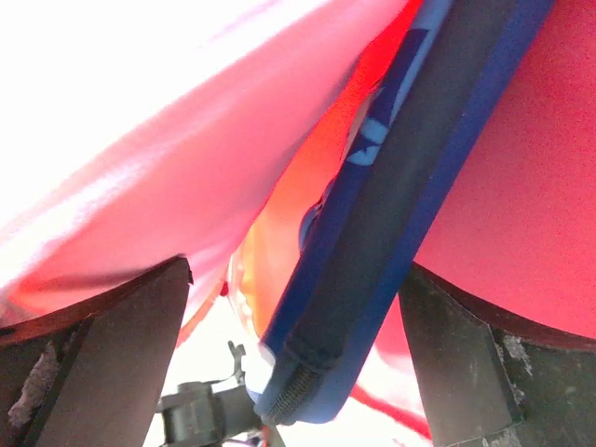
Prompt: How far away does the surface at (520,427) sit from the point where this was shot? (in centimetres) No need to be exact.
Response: 7

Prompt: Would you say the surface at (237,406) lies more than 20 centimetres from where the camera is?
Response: yes

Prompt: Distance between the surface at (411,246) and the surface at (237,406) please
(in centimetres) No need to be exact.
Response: 48

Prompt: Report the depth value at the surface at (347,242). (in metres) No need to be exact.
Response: 0.11

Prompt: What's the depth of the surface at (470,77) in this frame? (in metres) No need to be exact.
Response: 0.10

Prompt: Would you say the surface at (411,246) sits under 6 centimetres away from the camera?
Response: no

